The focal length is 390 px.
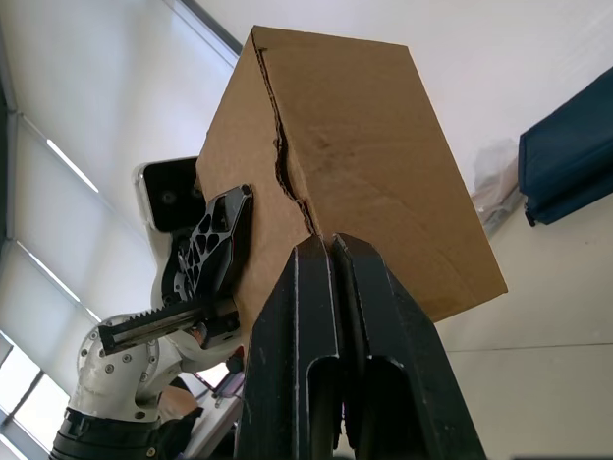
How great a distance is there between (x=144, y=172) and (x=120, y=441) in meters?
0.177

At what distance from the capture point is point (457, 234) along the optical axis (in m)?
0.128

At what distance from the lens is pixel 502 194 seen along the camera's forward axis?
540 mm

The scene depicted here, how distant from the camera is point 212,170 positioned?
17.6 centimetres

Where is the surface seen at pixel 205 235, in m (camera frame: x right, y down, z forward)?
(-0.042, 0.002, 0.161)

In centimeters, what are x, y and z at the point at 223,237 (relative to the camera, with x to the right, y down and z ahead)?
(-3.1, 0.3, 14.6)

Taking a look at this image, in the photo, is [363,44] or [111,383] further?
[111,383]

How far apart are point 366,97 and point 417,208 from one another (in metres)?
0.043

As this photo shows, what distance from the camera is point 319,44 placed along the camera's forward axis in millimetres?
133

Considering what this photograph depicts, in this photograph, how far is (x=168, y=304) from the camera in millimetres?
211

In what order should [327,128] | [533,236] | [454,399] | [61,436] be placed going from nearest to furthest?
[454,399], [327,128], [61,436], [533,236]

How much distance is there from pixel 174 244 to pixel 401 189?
0.137 meters

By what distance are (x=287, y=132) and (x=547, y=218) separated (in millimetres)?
435

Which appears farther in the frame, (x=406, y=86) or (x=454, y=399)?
(x=406, y=86)

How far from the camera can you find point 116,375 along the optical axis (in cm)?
25.0

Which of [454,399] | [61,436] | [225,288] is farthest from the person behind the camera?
[61,436]

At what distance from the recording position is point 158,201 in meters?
0.216

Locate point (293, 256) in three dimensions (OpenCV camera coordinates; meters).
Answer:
(-0.003, 0.006, 0.084)

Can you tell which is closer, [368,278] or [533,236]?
[368,278]

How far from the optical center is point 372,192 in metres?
0.119

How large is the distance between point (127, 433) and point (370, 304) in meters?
0.256

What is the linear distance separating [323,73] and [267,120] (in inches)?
1.07

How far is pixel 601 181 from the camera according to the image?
1.244 feet
